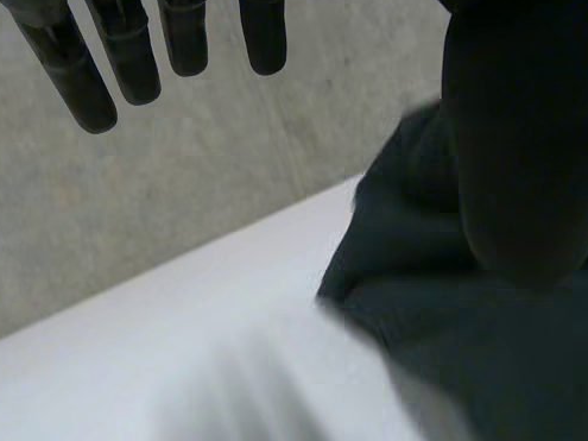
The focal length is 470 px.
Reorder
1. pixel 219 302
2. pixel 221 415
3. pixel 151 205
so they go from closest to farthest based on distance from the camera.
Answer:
pixel 221 415, pixel 219 302, pixel 151 205

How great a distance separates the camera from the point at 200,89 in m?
0.645

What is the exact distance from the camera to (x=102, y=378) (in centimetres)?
43.1

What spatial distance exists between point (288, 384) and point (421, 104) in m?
0.567

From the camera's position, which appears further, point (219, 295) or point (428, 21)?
point (428, 21)

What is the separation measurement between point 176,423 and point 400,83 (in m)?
0.604

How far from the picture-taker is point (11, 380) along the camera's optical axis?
19.47 inches

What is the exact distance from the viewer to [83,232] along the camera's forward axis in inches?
24.90

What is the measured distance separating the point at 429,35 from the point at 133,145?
19.20 inches

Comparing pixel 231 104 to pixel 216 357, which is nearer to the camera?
pixel 216 357

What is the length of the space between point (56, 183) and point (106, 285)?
159 mm

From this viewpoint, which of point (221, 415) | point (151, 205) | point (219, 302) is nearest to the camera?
point (221, 415)

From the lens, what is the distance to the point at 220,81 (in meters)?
0.652

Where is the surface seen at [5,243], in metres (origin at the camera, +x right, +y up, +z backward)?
(-0.387, -0.030, -0.603)

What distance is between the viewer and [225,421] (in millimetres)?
320

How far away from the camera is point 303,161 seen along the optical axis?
0.716 m

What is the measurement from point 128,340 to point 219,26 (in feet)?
1.407

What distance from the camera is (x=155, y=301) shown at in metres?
0.560

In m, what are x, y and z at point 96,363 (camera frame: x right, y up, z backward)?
(-0.200, -0.145, -0.462)

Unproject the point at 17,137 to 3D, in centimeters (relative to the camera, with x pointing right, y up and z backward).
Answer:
(-35.8, 10.8, -58.2)

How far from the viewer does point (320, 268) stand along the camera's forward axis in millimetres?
491

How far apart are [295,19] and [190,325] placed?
454mm

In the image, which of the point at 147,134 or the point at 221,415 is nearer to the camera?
the point at 221,415
